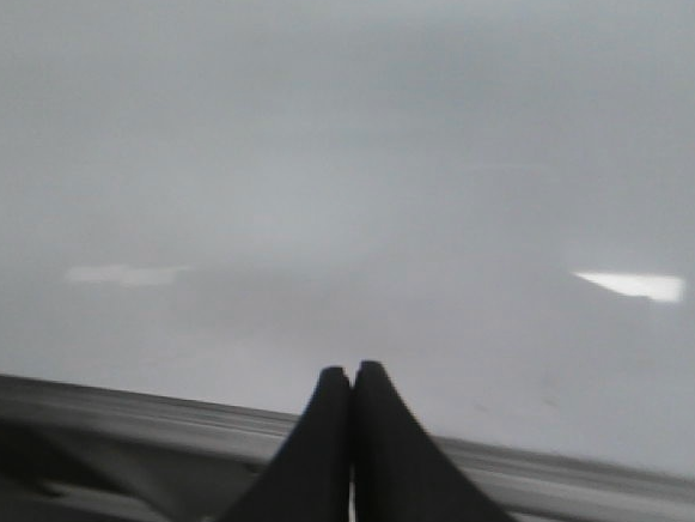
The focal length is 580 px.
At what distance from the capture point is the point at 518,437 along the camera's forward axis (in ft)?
0.642

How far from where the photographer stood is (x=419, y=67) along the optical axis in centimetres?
19.4

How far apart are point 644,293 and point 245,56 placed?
156 millimetres

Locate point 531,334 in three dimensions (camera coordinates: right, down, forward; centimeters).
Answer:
(6.0, 2.4, 19.2)

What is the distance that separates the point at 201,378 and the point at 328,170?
0.308ft

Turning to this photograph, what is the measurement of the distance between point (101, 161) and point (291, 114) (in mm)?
77

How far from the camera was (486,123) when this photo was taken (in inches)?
7.44

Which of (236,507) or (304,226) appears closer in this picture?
(236,507)

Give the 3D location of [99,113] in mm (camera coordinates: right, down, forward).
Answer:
(-94, -56, 223)

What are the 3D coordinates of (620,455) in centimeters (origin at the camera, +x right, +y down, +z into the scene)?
(8.6, 6.1, 18.7)

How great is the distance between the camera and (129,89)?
0.224 meters

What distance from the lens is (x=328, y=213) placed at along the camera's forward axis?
0.677ft

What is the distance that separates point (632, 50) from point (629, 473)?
131mm

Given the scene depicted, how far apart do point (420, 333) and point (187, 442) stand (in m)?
0.100

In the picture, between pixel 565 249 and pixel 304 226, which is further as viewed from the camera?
pixel 304 226

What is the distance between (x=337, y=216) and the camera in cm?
20.6

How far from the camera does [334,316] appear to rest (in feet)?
0.691

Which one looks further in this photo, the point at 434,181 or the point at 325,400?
the point at 434,181

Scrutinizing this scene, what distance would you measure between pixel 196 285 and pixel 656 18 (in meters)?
0.178

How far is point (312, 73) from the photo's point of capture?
8.00 inches

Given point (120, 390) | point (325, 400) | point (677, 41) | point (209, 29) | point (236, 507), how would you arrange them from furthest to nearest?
point (120, 390)
point (209, 29)
point (677, 41)
point (325, 400)
point (236, 507)

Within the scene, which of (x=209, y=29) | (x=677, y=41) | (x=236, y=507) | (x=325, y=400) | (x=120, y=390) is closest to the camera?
(x=236, y=507)

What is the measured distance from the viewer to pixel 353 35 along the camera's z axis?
200 millimetres
